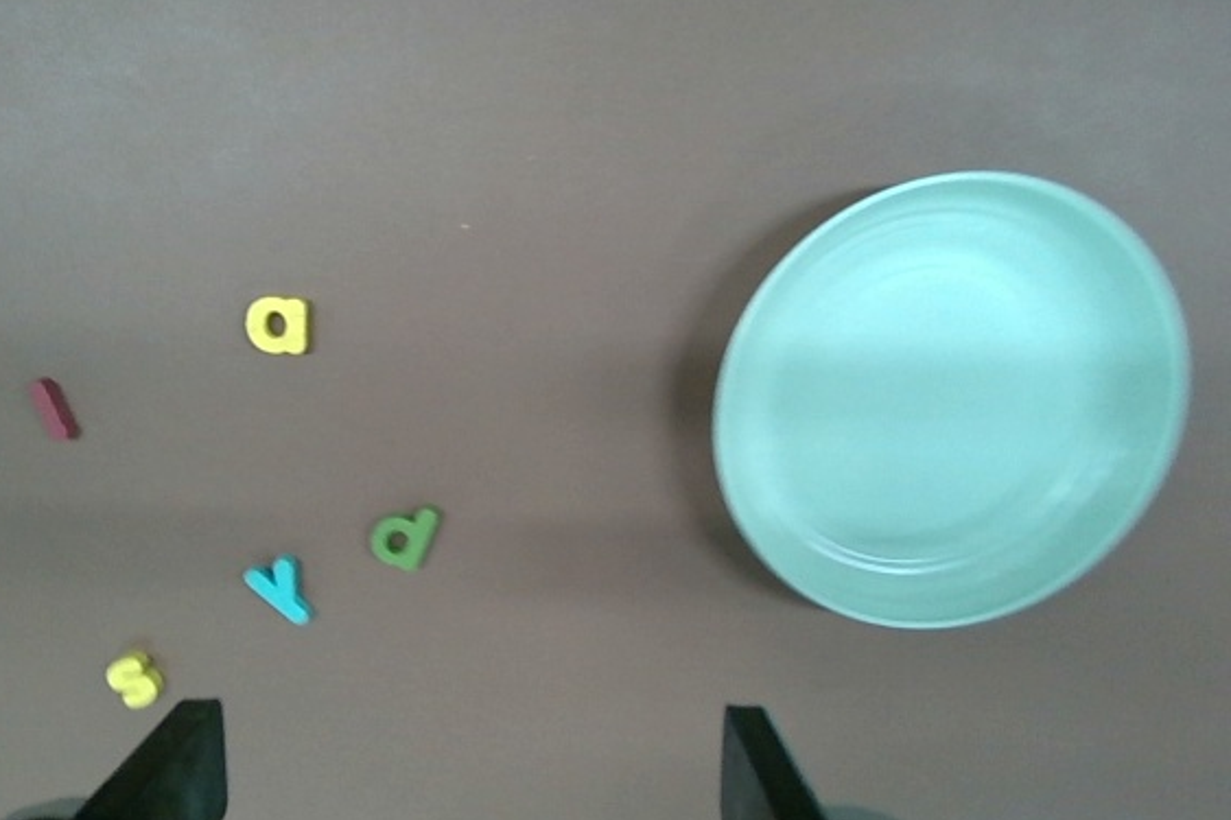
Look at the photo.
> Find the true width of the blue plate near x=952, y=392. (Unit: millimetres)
199 mm wide.
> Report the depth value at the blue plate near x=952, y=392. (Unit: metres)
It's 0.376 m away.
